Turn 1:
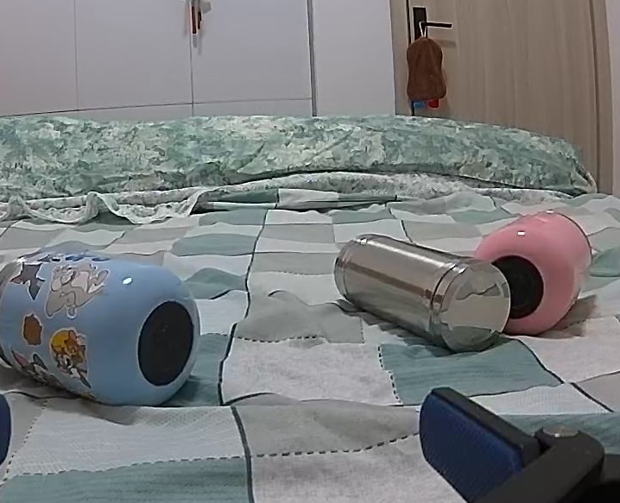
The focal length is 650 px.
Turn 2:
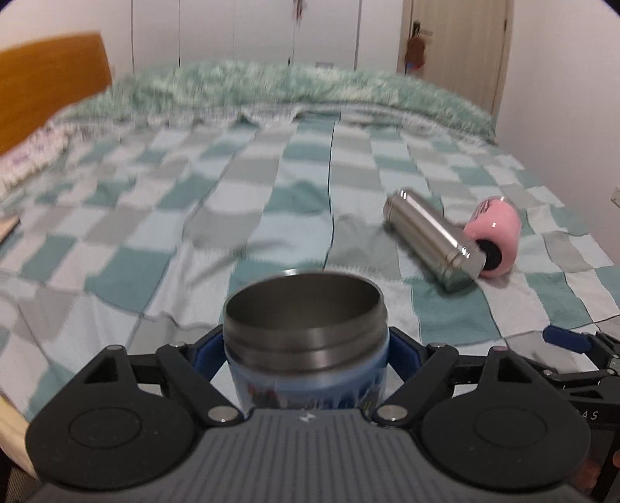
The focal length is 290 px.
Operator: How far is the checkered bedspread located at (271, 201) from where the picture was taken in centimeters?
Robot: Roughly 42.7 centimetres.
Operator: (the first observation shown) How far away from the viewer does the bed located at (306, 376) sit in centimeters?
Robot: About 36.7 centimetres.
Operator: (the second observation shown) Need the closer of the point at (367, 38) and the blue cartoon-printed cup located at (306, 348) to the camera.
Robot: That's the blue cartoon-printed cup located at (306, 348).
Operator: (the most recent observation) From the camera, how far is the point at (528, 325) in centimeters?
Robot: The depth is 26.2 centimetres.
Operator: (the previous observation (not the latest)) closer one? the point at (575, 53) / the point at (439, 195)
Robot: The point at (439, 195) is nearer the lens.
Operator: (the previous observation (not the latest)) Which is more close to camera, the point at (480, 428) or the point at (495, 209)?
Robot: The point at (480, 428) is in front.
